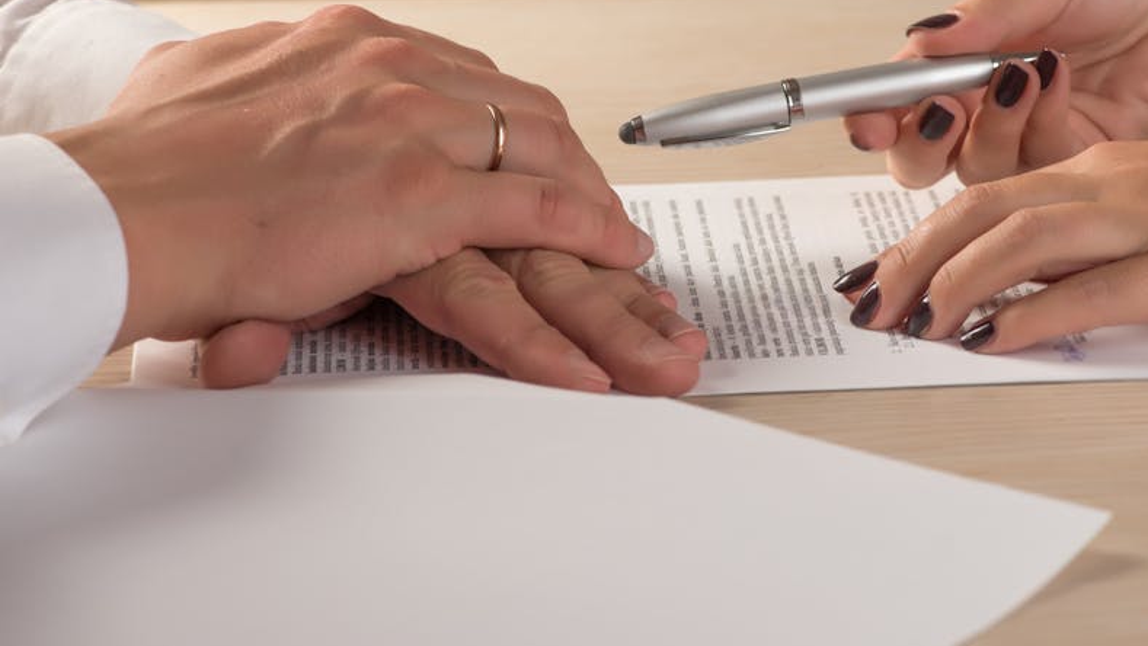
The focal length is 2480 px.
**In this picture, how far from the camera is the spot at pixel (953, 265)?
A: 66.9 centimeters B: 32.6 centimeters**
A

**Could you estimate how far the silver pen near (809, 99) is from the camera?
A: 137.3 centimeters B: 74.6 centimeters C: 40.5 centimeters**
B

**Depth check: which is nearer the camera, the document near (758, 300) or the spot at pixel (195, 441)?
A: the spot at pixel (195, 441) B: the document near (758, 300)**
A

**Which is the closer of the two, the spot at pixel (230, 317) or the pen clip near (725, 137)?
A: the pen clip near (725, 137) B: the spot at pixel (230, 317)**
B

